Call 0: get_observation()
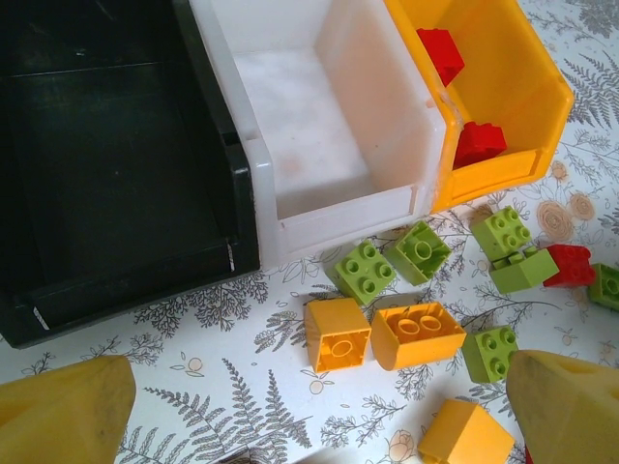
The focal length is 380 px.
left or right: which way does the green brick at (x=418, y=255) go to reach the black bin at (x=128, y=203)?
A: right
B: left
B
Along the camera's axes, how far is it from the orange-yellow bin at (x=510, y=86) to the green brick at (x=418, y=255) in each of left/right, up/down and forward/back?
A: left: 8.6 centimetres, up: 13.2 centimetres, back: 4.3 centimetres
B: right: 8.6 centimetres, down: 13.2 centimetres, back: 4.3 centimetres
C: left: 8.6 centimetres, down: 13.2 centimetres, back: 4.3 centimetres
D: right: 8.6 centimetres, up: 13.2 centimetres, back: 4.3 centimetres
C
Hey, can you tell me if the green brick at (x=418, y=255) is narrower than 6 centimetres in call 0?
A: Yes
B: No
A
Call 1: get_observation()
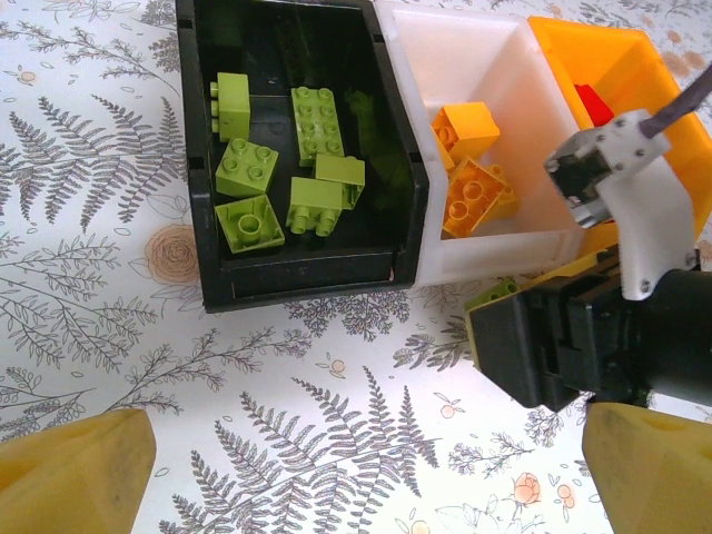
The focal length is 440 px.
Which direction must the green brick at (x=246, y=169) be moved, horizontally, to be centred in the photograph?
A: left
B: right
B
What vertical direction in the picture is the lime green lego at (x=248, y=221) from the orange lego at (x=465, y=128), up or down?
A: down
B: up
A
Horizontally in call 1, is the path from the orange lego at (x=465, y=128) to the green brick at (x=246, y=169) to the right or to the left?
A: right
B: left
B
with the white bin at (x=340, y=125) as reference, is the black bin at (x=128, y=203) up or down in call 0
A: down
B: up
A
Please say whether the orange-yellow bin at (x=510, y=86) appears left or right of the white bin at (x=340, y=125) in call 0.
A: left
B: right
B
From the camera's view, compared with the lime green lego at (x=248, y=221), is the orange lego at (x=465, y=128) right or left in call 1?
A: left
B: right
B
